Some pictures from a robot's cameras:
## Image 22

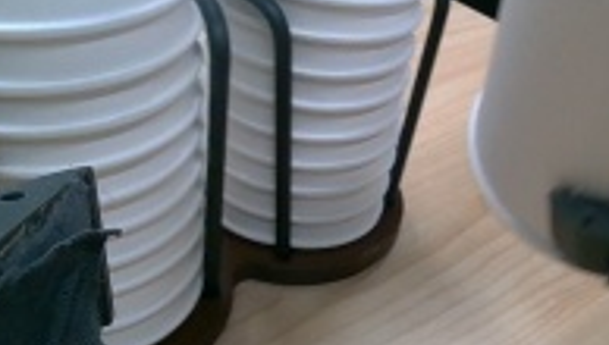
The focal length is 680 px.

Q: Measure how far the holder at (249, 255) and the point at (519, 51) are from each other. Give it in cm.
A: 17.2 cm.
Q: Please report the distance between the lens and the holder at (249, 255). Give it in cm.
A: 29.7 cm.
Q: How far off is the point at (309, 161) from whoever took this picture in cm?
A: 27.4 cm.
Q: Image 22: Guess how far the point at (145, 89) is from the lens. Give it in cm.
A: 19.4 cm.
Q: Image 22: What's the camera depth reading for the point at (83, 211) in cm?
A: 9.0 cm.
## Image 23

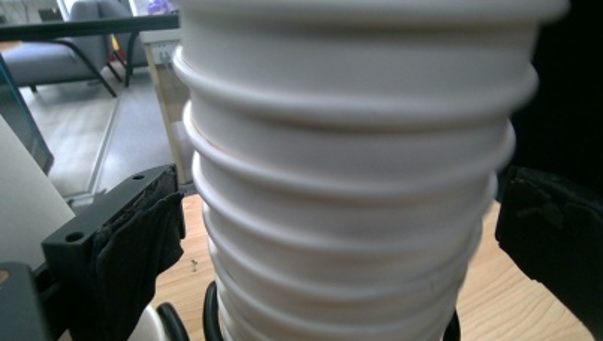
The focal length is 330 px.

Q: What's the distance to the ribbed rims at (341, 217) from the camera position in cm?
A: 5.5 cm.
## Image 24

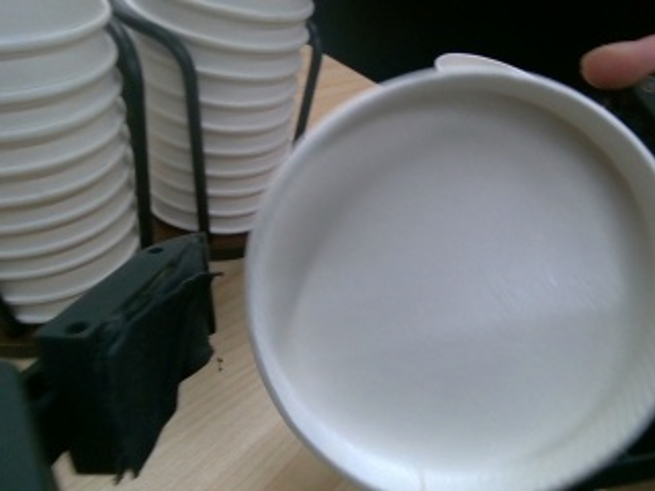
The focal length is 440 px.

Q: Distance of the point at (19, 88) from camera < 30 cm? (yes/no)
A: Yes.
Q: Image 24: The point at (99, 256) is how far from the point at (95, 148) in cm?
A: 5.4 cm.
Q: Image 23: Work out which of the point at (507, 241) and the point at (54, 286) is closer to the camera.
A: The point at (54, 286).
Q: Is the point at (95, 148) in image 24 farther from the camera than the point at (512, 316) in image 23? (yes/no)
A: No.
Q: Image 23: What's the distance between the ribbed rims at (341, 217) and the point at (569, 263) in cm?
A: 5.5 cm.
